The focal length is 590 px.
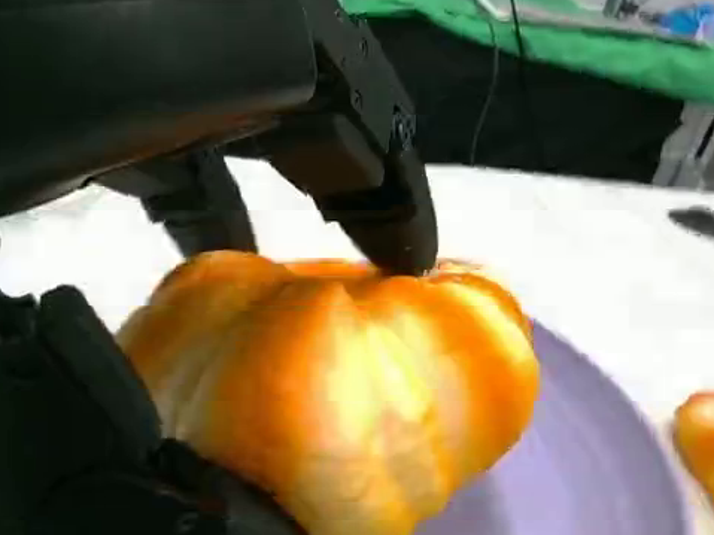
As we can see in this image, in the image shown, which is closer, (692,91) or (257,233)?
(257,233)

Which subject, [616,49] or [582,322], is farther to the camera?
[616,49]

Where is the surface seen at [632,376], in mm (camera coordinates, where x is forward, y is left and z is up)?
(293, -134, -53)

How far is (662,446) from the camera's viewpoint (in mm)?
216

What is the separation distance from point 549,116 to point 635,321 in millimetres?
530

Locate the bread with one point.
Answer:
(349,392)

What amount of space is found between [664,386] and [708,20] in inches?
41.14

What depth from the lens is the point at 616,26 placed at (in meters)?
0.834

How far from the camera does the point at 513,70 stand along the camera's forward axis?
2.555 ft

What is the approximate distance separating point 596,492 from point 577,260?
0.683ft

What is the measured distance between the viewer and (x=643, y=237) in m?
0.448

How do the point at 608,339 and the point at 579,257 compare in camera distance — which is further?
the point at 579,257

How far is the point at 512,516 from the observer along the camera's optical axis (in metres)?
0.204

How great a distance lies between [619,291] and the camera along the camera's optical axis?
36.7 cm

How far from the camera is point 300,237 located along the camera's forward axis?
0.363m

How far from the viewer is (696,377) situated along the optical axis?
11.83 inches

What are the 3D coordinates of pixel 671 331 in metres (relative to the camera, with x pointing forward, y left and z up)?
(0.336, -0.176, -0.036)

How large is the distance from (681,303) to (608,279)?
43mm
